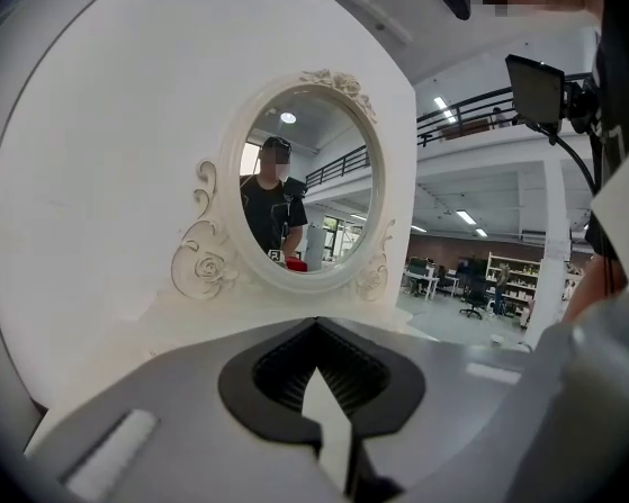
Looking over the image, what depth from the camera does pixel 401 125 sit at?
0.595 m

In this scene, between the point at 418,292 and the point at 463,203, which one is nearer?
the point at 463,203

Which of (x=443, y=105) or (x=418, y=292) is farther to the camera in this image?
(x=418, y=292)

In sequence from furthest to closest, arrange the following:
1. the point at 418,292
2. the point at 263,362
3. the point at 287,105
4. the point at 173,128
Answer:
the point at 418,292
the point at 287,105
the point at 173,128
the point at 263,362

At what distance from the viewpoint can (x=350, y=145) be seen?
51.3 centimetres

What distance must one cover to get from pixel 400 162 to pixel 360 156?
20.2cm

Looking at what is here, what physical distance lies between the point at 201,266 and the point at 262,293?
158 mm

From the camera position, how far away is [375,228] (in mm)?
551

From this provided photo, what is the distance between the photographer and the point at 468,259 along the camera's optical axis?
4.636 meters

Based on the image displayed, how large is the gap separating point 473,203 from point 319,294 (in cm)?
452.0

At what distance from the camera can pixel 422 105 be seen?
2805 mm

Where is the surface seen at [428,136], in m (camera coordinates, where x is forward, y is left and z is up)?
(2.335, -2.076, 2.046)

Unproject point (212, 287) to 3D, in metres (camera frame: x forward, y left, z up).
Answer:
(0.347, 0.228, -0.084)

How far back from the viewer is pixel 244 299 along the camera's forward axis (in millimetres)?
394

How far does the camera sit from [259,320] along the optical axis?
0.417m

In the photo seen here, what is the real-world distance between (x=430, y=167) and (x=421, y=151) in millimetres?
349

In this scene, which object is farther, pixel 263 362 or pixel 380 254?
pixel 380 254

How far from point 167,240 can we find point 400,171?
0.793 meters

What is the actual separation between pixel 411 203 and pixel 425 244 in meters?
5.671

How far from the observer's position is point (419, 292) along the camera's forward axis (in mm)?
4932

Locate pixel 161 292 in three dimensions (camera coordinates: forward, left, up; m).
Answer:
(0.298, 0.335, -0.096)

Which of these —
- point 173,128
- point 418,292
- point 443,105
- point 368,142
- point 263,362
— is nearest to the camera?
point 263,362

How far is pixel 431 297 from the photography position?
4669mm
